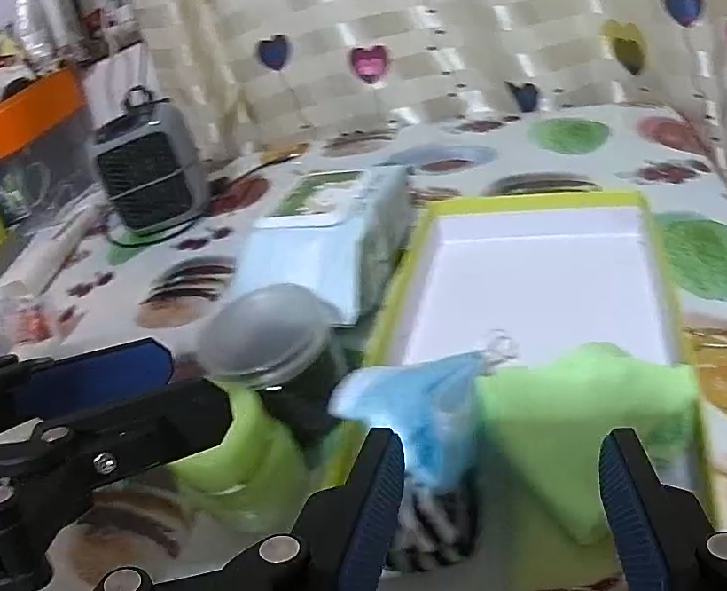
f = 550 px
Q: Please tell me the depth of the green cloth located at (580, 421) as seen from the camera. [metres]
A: About 0.191 metres
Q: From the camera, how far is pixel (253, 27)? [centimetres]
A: About 63.1 centimetres
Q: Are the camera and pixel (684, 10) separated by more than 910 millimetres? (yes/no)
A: No
